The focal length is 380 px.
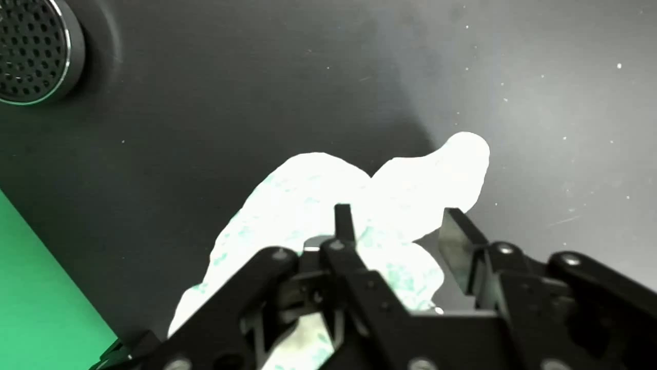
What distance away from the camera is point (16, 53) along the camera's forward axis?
0.27 m

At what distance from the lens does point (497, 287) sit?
0.10 metres

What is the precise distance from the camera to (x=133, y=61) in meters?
0.30

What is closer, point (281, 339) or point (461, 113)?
point (281, 339)

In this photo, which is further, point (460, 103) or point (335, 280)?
point (460, 103)

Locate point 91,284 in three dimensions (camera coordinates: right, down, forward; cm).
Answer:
(-22.5, 9.2, 35.5)

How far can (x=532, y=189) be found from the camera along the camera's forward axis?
29.5 centimetres

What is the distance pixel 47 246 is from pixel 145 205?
4.30 inches

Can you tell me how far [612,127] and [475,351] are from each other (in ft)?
0.90

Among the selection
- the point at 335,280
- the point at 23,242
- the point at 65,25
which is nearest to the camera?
the point at 335,280

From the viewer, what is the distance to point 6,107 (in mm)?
316

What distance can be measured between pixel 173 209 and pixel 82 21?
162 mm

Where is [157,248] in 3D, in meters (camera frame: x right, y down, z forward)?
(-0.154, 0.056, 0.337)

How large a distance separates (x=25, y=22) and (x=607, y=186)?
44.4cm

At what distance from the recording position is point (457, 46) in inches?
10.78

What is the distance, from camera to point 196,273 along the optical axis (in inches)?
13.40

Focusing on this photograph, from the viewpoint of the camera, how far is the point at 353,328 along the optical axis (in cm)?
9.2

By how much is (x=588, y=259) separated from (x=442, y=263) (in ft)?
0.66

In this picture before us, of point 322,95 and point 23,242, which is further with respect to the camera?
point 23,242

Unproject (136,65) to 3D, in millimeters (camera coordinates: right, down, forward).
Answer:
(-153, -96, 298)

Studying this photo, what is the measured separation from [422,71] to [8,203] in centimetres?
37.5

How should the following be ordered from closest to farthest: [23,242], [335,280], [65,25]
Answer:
1. [335,280]
2. [65,25]
3. [23,242]

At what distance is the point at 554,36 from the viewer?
26.7 cm
